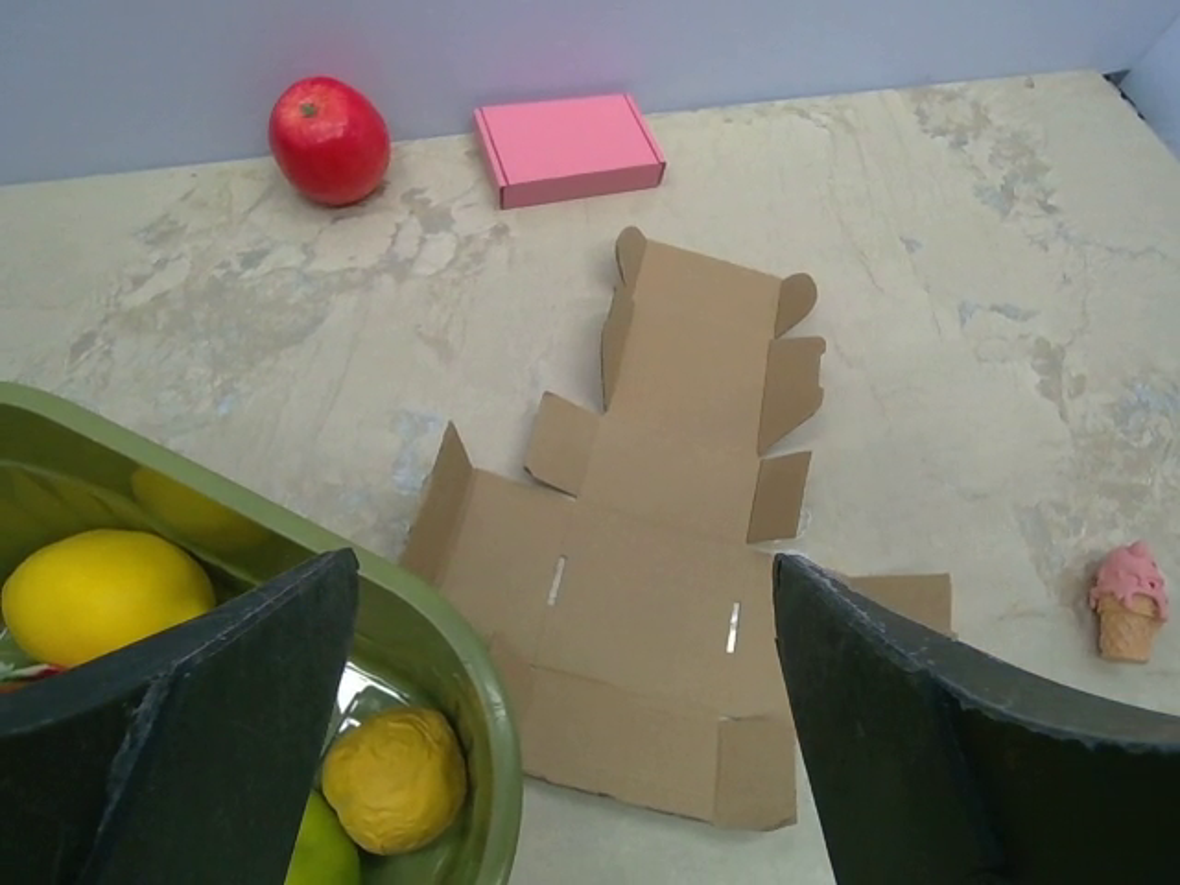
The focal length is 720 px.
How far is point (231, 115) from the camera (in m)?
0.49
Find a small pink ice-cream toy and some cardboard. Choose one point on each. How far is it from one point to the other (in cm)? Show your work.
Small pink ice-cream toy: pixel (1129, 598), depth ≈ 41.9 cm
Cardboard: pixel (613, 579), depth ≈ 41.4 cm
Gap across the image ≈ 30.5 cm
Depth gap = 41.9 − 41.4 = 0.5 cm
Distance = √(gap across the image² + depth gap²) = √(30.5² + 0.5²) = 30.5 cm
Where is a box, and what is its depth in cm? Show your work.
Pixel: (572, 148)
Edges: (485, 160), (651, 134)
Span in the image = √((651 − 485)² + (160 − 134)²) = 168 px
Actual span ≈ 13.1 cm
Distance from the camera = focal length × actual span ÷ span in the image = 720 × 13.1 ÷ 168 = 56.1 cm
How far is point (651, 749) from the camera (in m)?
0.38
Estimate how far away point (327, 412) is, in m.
0.44
